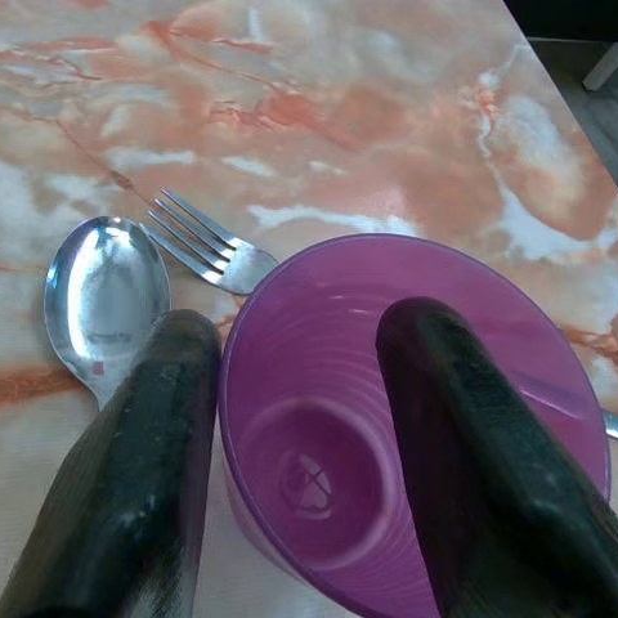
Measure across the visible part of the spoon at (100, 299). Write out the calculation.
True span ≈ 5.4 cm
Endpoints: (61, 360), (147, 229)
Span in the image = √((147 − 61)² + (360 − 229)²) = 157 px
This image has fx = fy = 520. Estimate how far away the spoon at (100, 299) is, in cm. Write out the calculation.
Distance = focal length × true span / span in the image = 520 × 5.4 / 157 = 17.9 cm
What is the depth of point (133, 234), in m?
0.178
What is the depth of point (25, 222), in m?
0.198
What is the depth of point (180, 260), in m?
0.195
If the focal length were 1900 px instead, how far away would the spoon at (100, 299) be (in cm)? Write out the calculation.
Distance = focal length × true span / span in the image = 1900 × 5.4 / 157 = 65.4 cm
